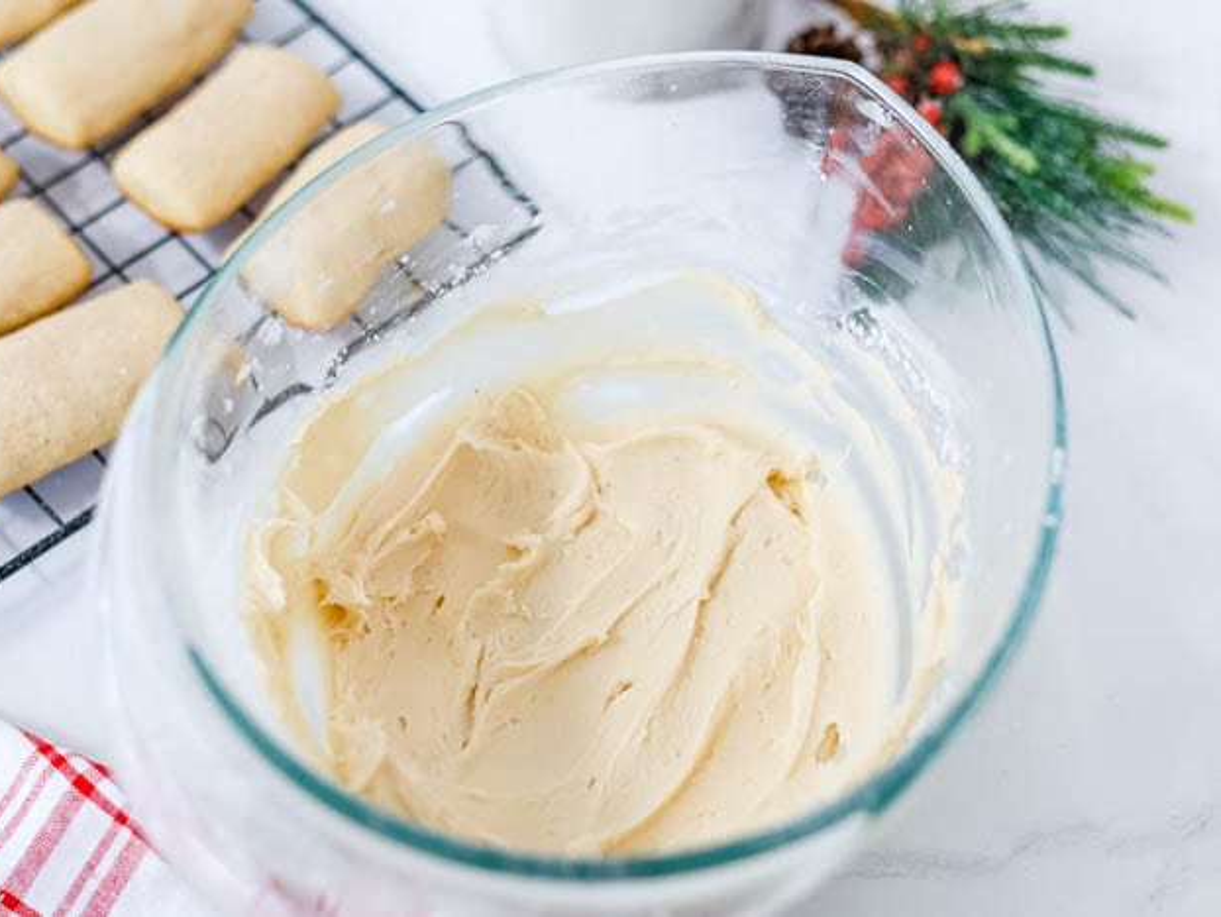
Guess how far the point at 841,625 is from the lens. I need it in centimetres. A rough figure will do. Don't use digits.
Sixty-one centimetres

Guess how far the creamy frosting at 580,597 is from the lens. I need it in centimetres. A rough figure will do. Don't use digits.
Sixty-two centimetres

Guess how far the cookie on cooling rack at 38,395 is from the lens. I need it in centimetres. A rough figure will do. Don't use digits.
Seventy centimetres

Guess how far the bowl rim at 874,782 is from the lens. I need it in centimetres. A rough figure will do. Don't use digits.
Fifty-two centimetres

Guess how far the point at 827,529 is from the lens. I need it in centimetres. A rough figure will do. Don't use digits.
Sixty-three centimetres

